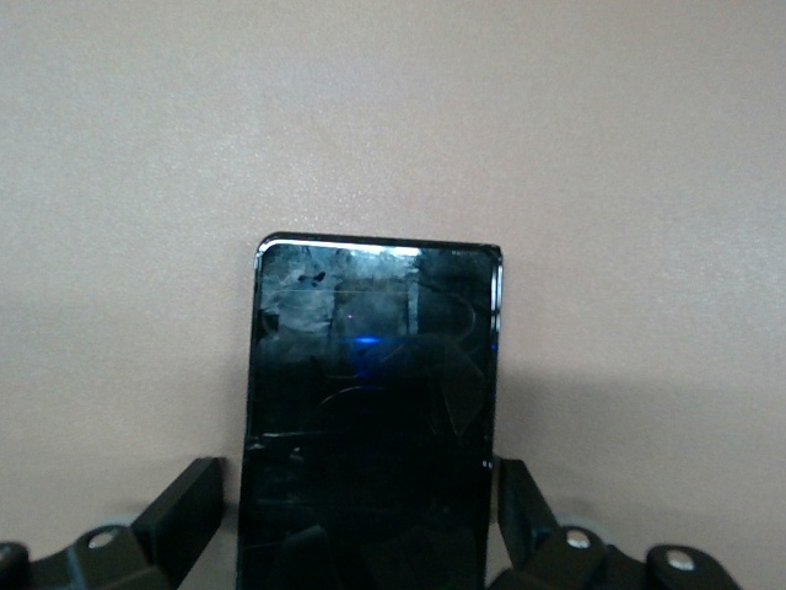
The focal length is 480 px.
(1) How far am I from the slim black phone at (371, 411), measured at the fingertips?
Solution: 4.0 centimeters
